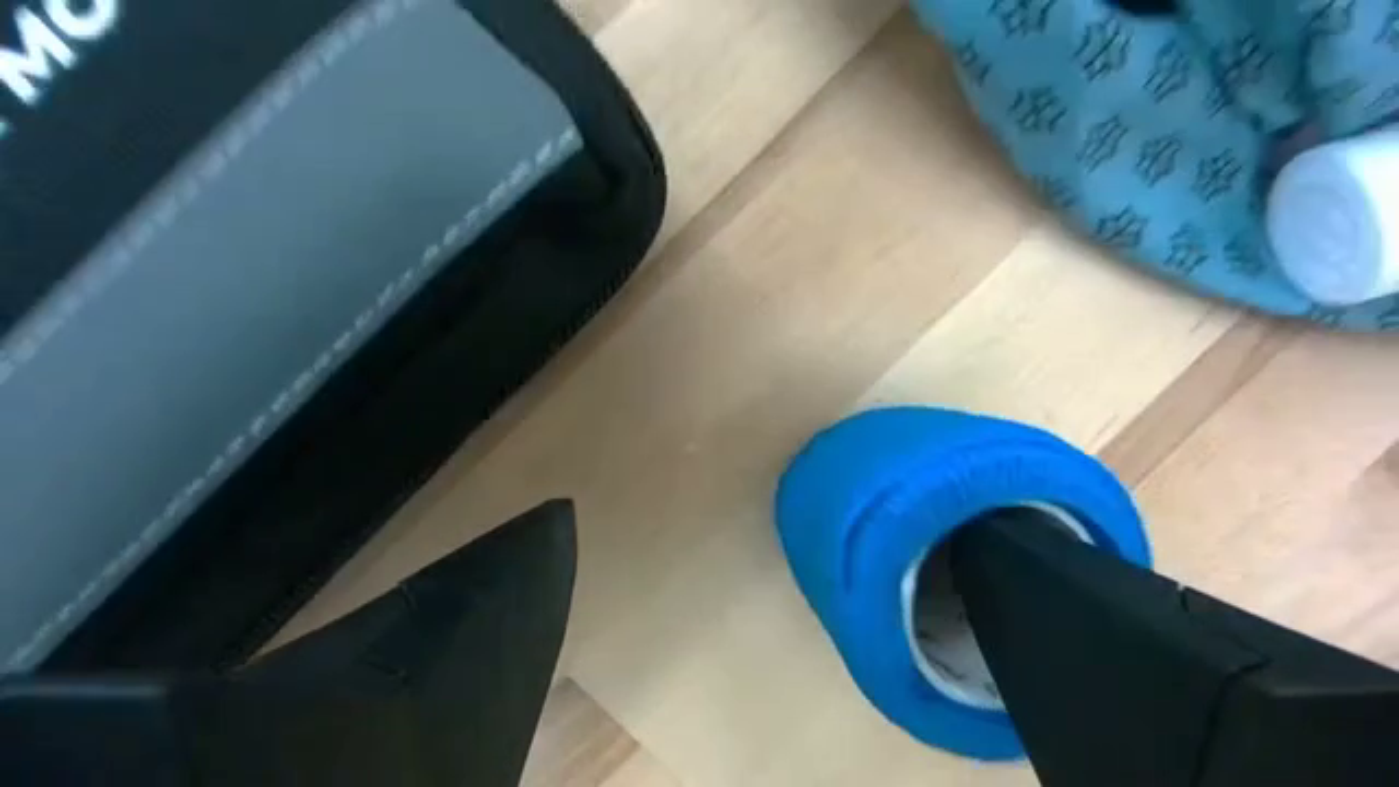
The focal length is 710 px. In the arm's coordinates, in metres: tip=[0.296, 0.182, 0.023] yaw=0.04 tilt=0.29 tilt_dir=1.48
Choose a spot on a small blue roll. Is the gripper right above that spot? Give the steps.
Small blue roll: at (862, 547)
Going straight down, the gripper lands at: (749, 483)
Error right in the image: about 0.010 m
Error up in the image: about 0.001 m
Image right, in the arm's axes = (cos(yaw), sin(yaw)) = (cos(0.04), sin(0.04)) = (0.999, 0.040)
Image up, in the arm's axes = (-sin(yaw), cos(yaw)) = (-0.040, 0.999)
Move = error right * image right + error up * image up = 0.010 * (0.999, 0.040) + 0.001 * (-0.040, 0.999) = (0.010, 0.001) m
Target = tip + move = (0.296, 0.182) + (0.010, 0.001) = (0.306, 0.183) m
Distance to move = sqrt(0.010^2 + 0.001^2) = 0.010 m
Lined up (within 0.02 m)? 0.010 < 0.02, so yes
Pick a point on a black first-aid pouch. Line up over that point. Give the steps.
Black first-aid pouch: at (285, 241)
Going straight down, the gripper lands at: (749, 483)
Error right in the image: about -0.056 m
Error up in the image: about 0.038 m
Image right, in the arm's axes = (cos(yaw), sin(yaw)) = (cos(0.04), sin(0.04)) = (0.999, 0.040)
Image up, in the arm's axes = (-sin(yaw), cos(yaw)) = (-0.040, 0.999)
Move = error right * image right + error up * image up = -0.056 * (0.999, 0.040) + 0.038 * (-0.040, 0.999) = (-0.057, 0.036) m
Target = tip + move = (0.296, 0.182) + (-0.057, 0.036) = (0.239, 0.218) m
Distance to move = sqrt((-0.057)^2 + 0.036^2) = 0.067 m
Lined up before the move (within 0.02 m)? 0.067 >= 0.02, so no
